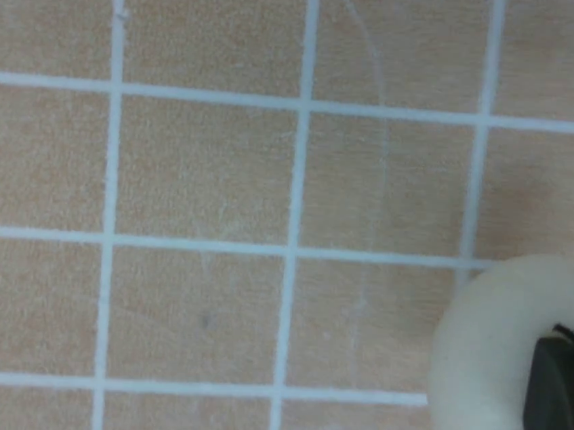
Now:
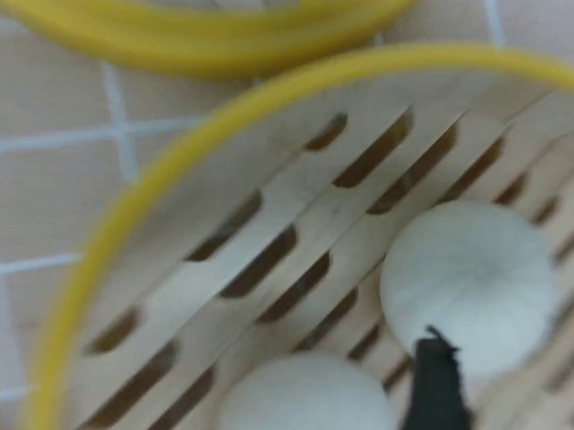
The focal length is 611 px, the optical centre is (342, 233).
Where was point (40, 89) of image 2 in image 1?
out of view
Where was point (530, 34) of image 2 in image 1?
out of view
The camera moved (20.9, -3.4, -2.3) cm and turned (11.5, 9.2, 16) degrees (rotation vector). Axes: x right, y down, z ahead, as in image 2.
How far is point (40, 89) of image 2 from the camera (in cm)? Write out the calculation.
Same point in image 1: out of view, so can't triangulate
Estimated depth ≈ 22.6 cm
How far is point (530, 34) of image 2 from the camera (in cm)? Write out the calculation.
Same point in image 1: out of view, so can't triangulate
Estimated depth ≈ 28.9 cm
